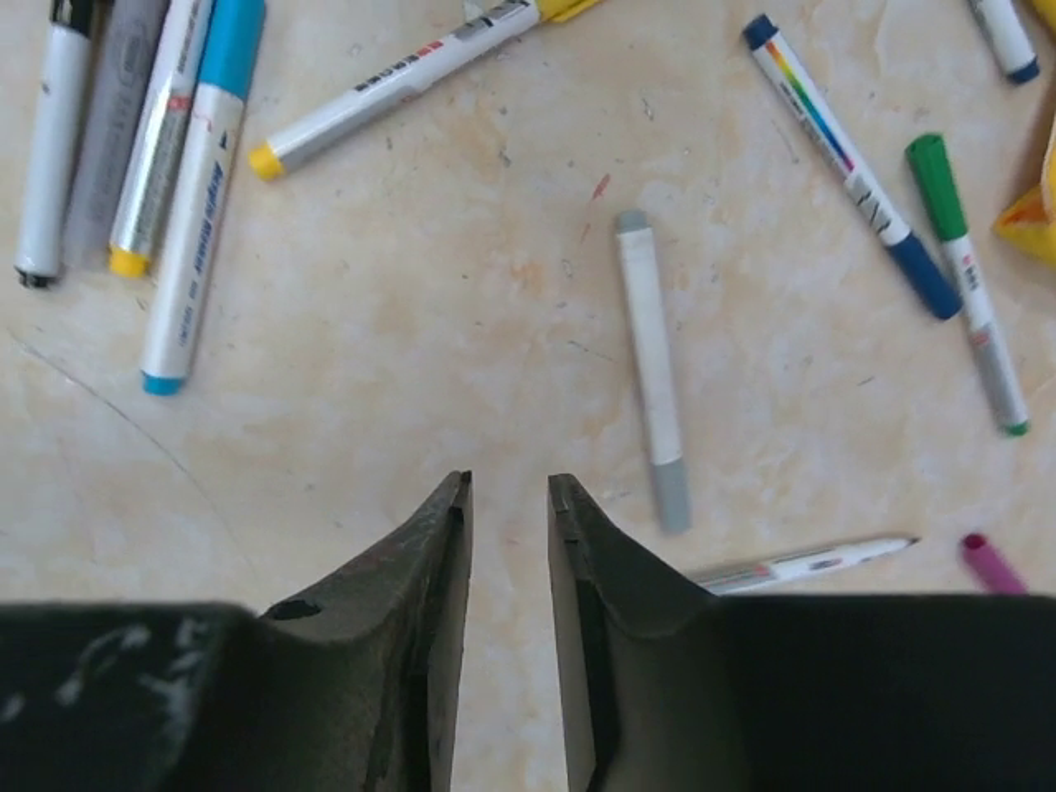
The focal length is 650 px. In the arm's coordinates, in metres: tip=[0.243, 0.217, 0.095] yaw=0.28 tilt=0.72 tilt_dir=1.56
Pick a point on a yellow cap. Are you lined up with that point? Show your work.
Yellow cap: at (266, 164)
Spot straight below the gripper: (455, 413)
Gap right in the image ~ -0.058 m
Gap up in the image ~ 0.080 m
Image right, in the arm's axes = (cos(yaw), sin(yaw)) = (cos(0.28), sin(0.28)) = (0.961, 0.276)
Image up, in the arm's axes = (-sin(yaw), cos(yaw)) = (-0.276, 0.961)
Move = gap right * image right + gap up * image up = -0.058 * (0.961, 0.276) + 0.080 * (-0.276, 0.961) = (-0.078, 0.061) m
Target = tip + move = (0.243, 0.217) + (-0.078, 0.061) = (0.165, 0.278) m
Length of the move = sqrt((-0.078)**2 + 0.061**2) = 0.099 m
Lined up (within 0.02 m)? 0.099 >= 0.02, so no
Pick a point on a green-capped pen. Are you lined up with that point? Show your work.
Green-capped pen: at (929, 160)
Spot straight below the gripper: (455, 413)
Gap right in the image ~ 0.179 m
Gap up in the image ~ 0.094 m
Image right, in the arm's axes = (cos(yaw), sin(yaw)) = (cos(0.28), sin(0.28)) = (0.961, 0.276)
Image up, in the arm's axes = (-sin(yaw), cos(yaw)) = (-0.276, 0.961)
Move = gap right * image right + gap up * image up = 0.179 * (0.961, 0.276) + 0.094 * (-0.276, 0.961) = (0.146, 0.140) m
Target = tip + move = (0.243, 0.217) + (0.146, 0.140) = (0.389, 0.357) m
Length of the move = sqrt(0.146**2 + 0.140**2) = 0.202 m
Lined up (within 0.02 m)? 0.202 >= 0.02, so no
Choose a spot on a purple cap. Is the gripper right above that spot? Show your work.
Purple cap: at (999, 578)
Spot straight below the gripper: (455, 413)
Gap right in the image ~ 0.254 m
Gap up in the image ~ -0.088 m
Image right, in the arm's axes = (cos(yaw), sin(yaw)) = (cos(0.28), sin(0.28)) = (0.961, 0.276)
Image up, in the arm's axes = (-sin(yaw), cos(yaw)) = (-0.276, 0.961)
Move = gap right * image right + gap up * image up = 0.254 * (0.961, 0.276) + (-0.088) * (-0.276, 0.961) = (0.268, -0.014) m
Target = tip + move = (0.243, 0.217) + (0.268, -0.014) = (0.511, 0.203) m
Length of the move = sqrt(0.268**2 + (-0.014)**2) = 0.268 m
Lined up (within 0.02 m)? 0.268 >= 0.02, so no
